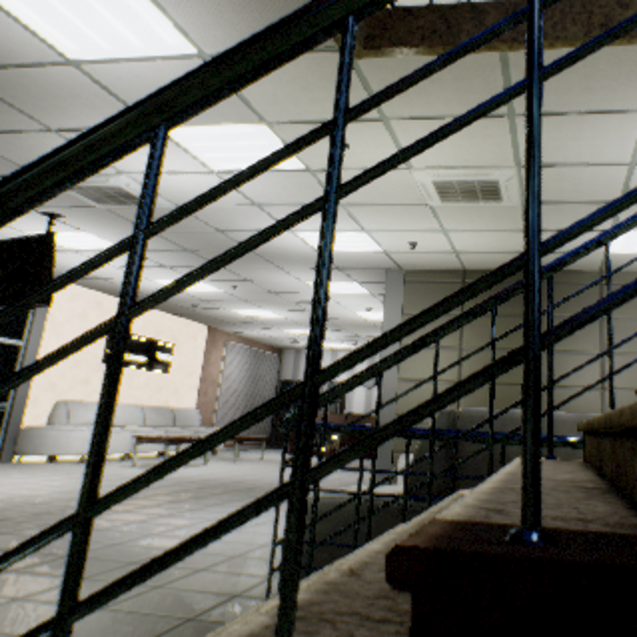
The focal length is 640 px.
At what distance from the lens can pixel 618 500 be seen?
1234 millimetres

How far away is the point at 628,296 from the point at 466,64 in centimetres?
363

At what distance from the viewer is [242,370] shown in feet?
67.1

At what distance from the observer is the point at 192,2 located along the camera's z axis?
12.2ft

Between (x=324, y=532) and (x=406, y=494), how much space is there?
0.68 m

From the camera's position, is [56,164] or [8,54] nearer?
[56,164]

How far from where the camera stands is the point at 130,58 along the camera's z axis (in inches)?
178

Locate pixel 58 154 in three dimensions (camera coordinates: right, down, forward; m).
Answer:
(-0.39, -0.26, 1.05)

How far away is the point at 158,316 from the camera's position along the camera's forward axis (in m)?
16.5

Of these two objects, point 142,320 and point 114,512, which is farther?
point 142,320

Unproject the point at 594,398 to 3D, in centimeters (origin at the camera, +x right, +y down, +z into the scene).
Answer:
(384, 111, 856)

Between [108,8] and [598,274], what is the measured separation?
24.0 feet

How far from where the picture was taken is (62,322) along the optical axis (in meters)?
13.6

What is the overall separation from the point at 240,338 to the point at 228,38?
1666 cm

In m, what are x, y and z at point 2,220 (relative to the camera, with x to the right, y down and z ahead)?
(-0.48, -0.16, 1.09)

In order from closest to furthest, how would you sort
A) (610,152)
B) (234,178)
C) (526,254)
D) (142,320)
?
(526,254), (234,178), (610,152), (142,320)

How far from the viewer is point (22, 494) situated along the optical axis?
8.44 m

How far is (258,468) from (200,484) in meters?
3.62

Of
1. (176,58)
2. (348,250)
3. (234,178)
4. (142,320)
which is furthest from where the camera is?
(142,320)

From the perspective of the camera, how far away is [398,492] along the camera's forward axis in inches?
148

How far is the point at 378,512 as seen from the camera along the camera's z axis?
3283 mm

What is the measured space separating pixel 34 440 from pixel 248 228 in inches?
263

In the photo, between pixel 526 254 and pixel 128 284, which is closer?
pixel 526 254
